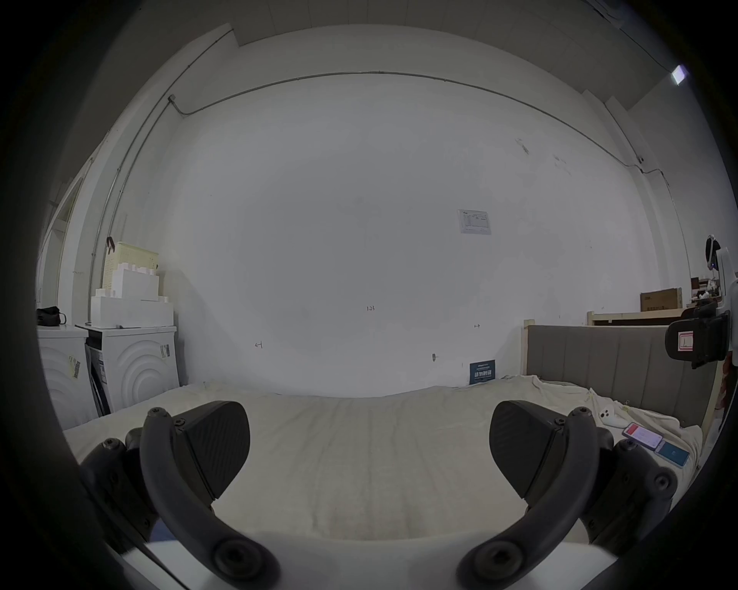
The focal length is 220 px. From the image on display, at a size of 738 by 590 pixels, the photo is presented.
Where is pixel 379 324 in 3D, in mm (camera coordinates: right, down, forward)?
(54, 151, 1147)

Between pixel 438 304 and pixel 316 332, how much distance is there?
687 mm

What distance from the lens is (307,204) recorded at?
46.98 inches

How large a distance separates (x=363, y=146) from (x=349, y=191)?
0.375 m

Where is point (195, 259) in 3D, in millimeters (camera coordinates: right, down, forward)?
(-1176, -247, 1156)

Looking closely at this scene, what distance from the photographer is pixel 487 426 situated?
594 mm

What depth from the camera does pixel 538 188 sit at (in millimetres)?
1268

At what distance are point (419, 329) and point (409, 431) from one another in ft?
1.939

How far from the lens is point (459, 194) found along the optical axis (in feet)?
4.041

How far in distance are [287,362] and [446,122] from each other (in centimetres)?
203.0

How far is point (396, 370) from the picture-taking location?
1123mm

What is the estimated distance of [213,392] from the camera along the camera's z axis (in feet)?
2.882

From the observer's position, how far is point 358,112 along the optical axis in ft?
4.141

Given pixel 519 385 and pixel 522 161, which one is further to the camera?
pixel 522 161

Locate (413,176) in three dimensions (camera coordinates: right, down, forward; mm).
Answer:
(279, -758, 1231)

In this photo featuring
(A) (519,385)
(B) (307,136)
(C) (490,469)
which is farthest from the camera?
(B) (307,136)

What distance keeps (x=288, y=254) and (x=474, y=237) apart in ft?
3.639

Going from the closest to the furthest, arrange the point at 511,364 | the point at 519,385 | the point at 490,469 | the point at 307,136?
the point at 490,469 < the point at 519,385 < the point at 511,364 < the point at 307,136

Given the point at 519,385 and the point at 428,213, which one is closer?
the point at 519,385

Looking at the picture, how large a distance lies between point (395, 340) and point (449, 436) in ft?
2.009

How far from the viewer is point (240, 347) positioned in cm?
111.9

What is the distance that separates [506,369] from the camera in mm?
1133
